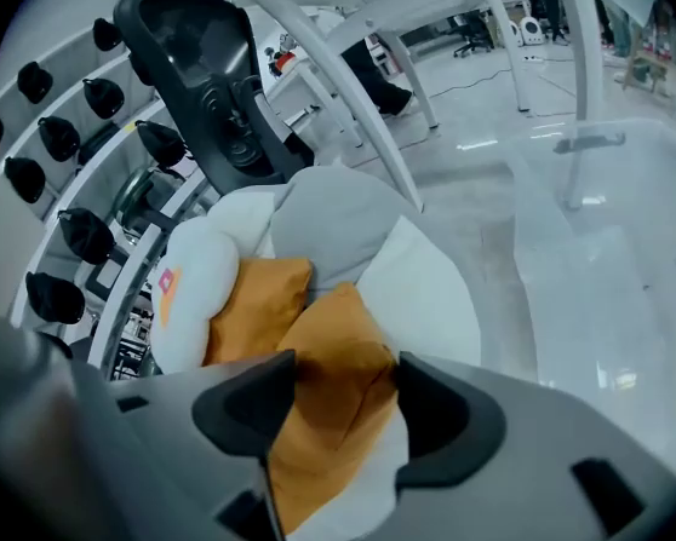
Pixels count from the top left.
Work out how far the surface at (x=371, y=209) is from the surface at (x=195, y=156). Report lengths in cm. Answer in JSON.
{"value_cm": 43.2}
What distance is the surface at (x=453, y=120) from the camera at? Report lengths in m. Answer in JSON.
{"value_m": 0.727}
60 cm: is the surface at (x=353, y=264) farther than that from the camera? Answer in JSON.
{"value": false}
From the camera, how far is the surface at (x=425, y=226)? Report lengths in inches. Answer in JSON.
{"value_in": 9.2}
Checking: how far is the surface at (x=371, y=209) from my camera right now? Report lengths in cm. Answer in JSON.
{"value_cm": 25.6}
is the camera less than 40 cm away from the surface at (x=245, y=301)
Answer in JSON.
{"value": true}
